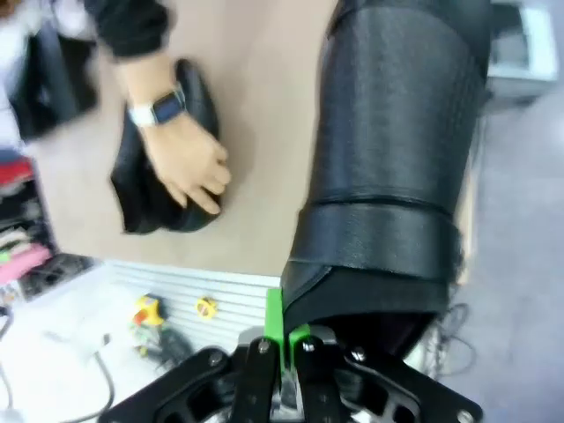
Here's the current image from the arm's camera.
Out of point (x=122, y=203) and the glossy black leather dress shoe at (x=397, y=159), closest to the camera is the glossy black leather dress shoe at (x=397, y=159).
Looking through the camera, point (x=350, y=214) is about 106 mm away.
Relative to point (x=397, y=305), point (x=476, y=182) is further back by 972 mm.
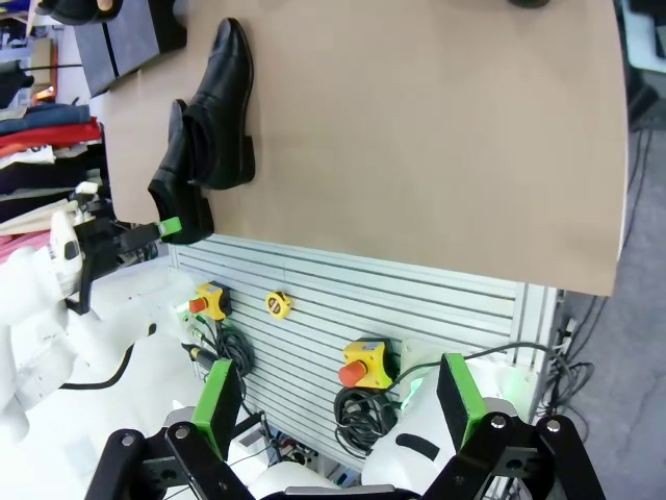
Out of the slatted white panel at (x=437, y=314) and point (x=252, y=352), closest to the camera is the slatted white panel at (x=437, y=314).
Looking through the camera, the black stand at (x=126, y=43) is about 625 mm away.
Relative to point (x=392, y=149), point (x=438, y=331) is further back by 177 mm.
